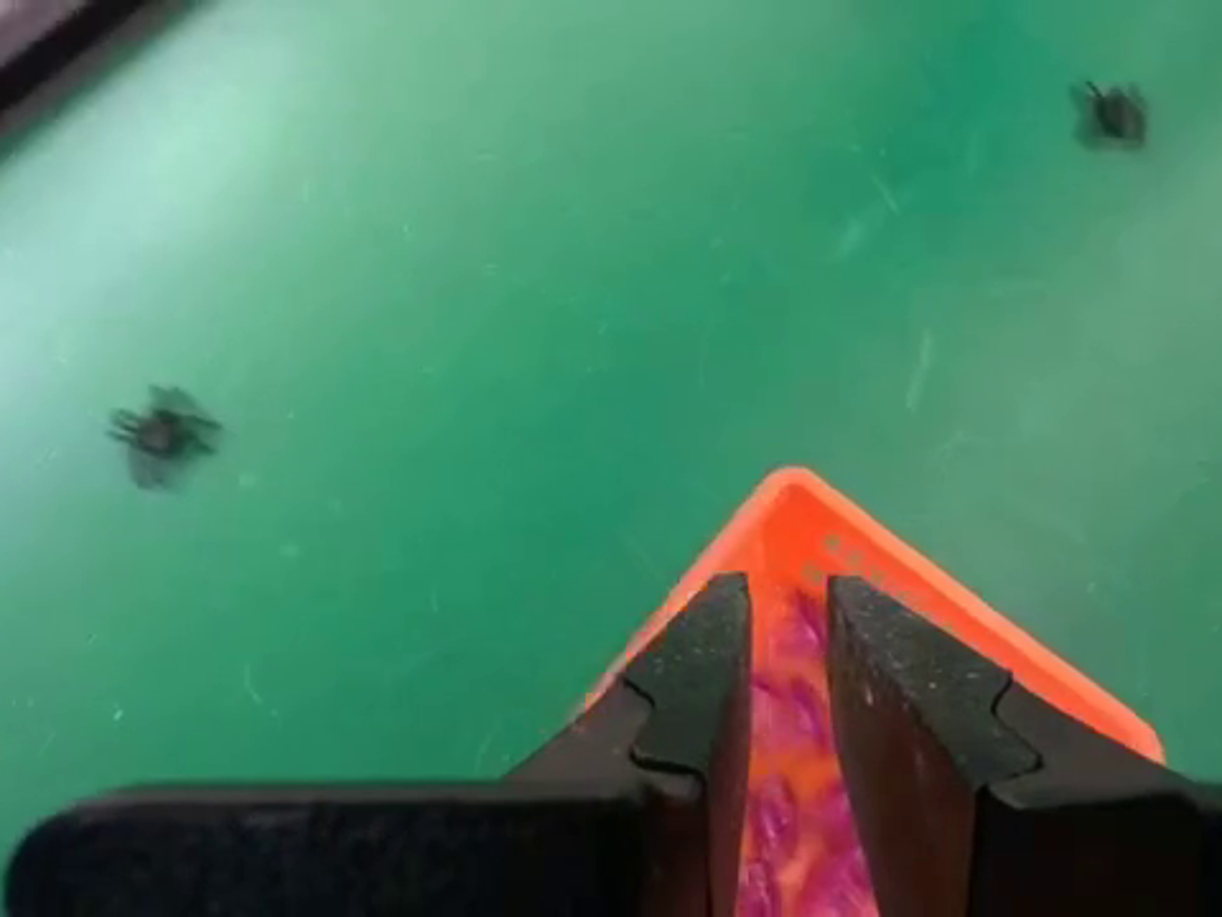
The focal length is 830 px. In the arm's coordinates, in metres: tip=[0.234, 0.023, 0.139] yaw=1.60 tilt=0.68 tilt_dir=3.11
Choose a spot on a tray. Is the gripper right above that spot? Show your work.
Tray: pixel (790, 510)
Going straight down, the gripper lands at: (726, 686)
Gap right in the image: about 0.014 m
Gap up in the image: about 0.041 m
Image right, in the arm's axes = (cos(yaw), sin(yaw)) = (cos(1.60), sin(1.60)) = (-0.029, 1.000)
Image up, in the arm's axes = (-sin(yaw), cos(yaw)) = (-1.000, -0.029)
Move = gap right * image right + gap up * image up = 0.014 * (-0.029, 1.000) + 0.041 * (-1.000, -0.029) = (-0.041, 0.013) m
New position = tip + move = (0.234, 0.023) + (-0.041, 0.013) = (0.193, 0.036) m
Length of the move = sqrt((-0.041)^2 + 0.013^2) = 0.043 m
Lined up (within 0.02 m)? 0.043 >= 0.02, so no
